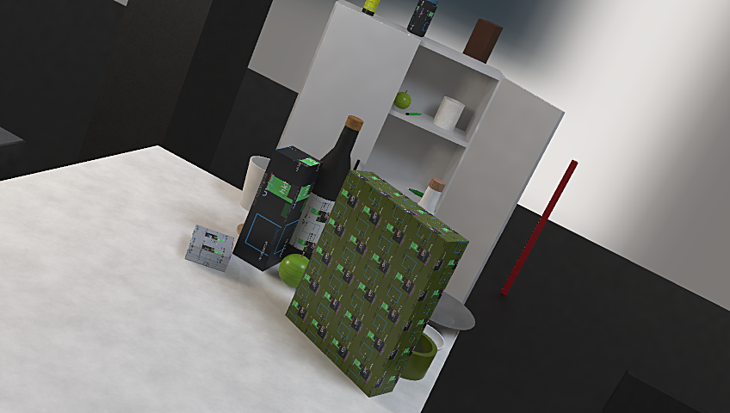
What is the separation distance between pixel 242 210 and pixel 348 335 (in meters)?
0.512

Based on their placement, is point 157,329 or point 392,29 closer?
point 157,329

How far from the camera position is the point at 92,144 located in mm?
2652

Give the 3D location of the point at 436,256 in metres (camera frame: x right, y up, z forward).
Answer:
(0.099, -0.070, 1.051)

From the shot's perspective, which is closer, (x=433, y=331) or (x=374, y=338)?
(x=374, y=338)

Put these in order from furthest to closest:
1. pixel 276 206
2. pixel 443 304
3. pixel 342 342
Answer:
pixel 443 304 > pixel 276 206 > pixel 342 342

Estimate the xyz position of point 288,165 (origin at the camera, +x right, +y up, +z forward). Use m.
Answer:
(-0.131, 0.070, 1.298)

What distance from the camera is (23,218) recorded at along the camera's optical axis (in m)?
1.177

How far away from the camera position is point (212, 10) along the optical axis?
8.020 ft

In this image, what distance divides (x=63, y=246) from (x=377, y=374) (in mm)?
514

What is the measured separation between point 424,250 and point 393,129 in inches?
75.44

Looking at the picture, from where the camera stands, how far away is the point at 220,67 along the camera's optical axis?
2703mm

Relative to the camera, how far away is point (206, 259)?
1.278m

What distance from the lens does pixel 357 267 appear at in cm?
114.3

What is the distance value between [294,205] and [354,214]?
0.208m

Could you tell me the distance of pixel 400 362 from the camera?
3.713ft

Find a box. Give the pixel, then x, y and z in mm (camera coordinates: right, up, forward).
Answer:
(210, 248), at (-262, -71, 1281)

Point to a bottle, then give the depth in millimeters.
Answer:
(324, 191), 1367 millimeters

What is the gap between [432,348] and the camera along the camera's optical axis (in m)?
1.244
